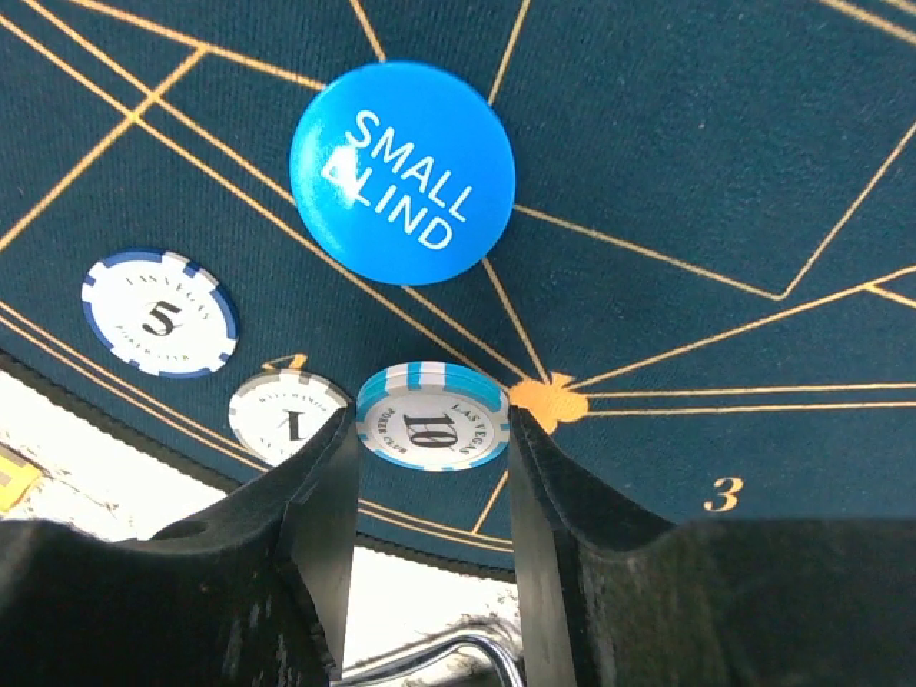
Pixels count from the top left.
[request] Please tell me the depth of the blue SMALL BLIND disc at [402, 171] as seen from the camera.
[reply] 0.123 m
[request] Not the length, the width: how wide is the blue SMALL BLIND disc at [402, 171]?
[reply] 0.050 m
